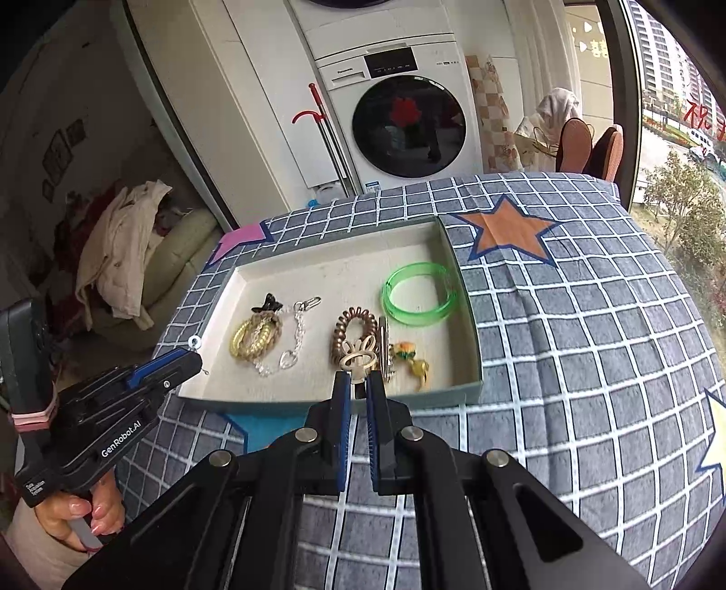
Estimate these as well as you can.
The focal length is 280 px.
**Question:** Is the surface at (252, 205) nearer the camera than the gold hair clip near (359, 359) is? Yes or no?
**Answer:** No

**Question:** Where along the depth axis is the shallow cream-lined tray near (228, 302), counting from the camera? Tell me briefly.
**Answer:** Looks like 0.353m.

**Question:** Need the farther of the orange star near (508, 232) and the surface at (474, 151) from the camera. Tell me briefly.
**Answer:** The surface at (474, 151), I'd say.

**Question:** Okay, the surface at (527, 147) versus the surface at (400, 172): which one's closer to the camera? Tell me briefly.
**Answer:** Looks like the surface at (527, 147).

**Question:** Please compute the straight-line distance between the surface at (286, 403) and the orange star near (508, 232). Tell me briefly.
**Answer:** Just about 0.310m.

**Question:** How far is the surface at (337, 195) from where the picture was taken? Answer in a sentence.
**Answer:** The surface at (337, 195) sits about 1.315m away.

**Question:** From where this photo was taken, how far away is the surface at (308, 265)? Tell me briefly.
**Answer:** 0.362m or so.

